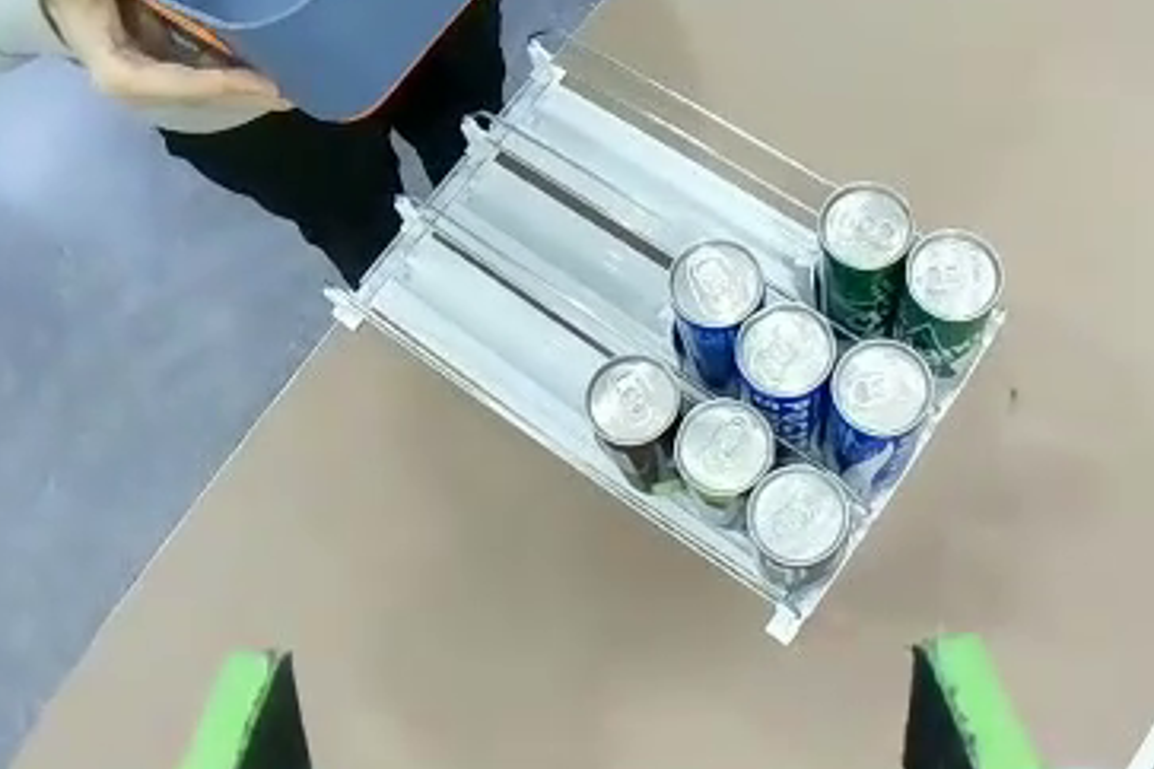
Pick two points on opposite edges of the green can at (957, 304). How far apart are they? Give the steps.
Actual size ≈ 4.7 cm
Opposite edges: (907, 279), (987, 319)
Size in pixels = √((987 − 907)² + (319 − 279)²) = 89 px
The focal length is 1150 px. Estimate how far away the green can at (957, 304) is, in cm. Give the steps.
Depth = focal length × actual size ÷ size in pixels = 1150 × 4.7 ÷ 89 = 60.7 cm
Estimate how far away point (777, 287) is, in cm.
72.6
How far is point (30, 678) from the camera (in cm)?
164.0
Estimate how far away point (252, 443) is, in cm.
76.3
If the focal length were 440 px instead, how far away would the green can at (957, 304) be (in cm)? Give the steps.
Depth = focal length × actual size ÷ size in pixels = 440 × 4.7 ÷ 89 = 23.2 cm
